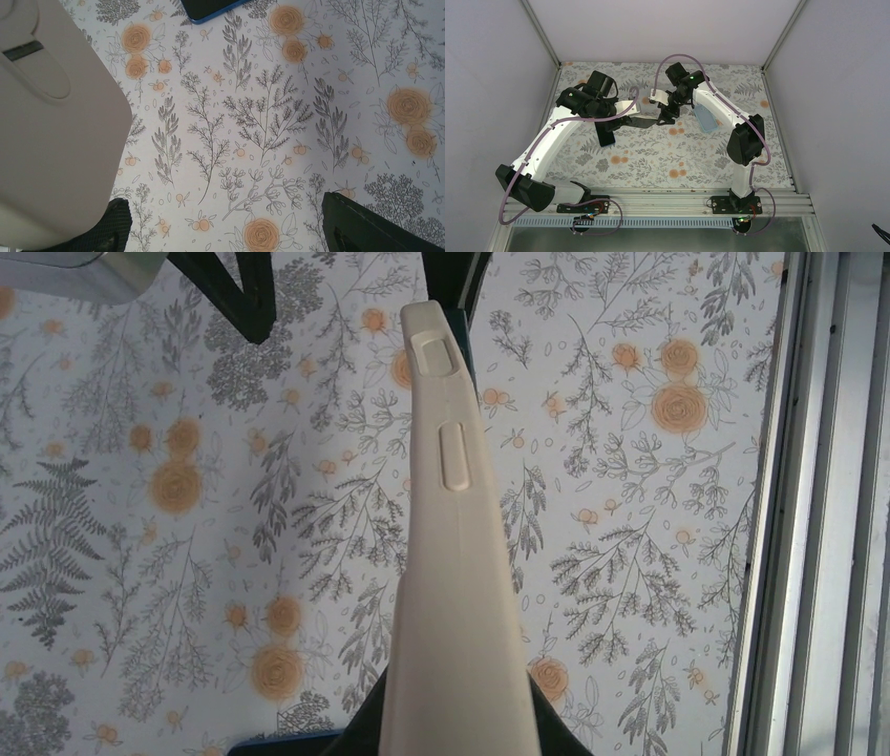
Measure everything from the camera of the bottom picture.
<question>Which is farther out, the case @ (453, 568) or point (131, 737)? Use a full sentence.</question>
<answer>Given the case @ (453, 568) and point (131, 737), the farther one from the lens is point (131, 737).</answer>
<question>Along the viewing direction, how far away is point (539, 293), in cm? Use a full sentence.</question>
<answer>From the lens, point (539, 293) is about 36.2 cm away.</answer>
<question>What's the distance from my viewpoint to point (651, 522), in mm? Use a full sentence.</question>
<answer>Measured from the camera, point (651, 522) is 327 mm away.</answer>
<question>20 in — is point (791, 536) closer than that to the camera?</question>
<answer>yep</answer>
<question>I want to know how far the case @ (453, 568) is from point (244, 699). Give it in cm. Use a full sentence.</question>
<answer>Going straight from the case @ (453, 568) to point (244, 699) covers 35.5 cm.</answer>
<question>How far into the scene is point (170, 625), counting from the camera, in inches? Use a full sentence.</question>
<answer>The range from the camera to point (170, 625) is 13.9 in.</answer>
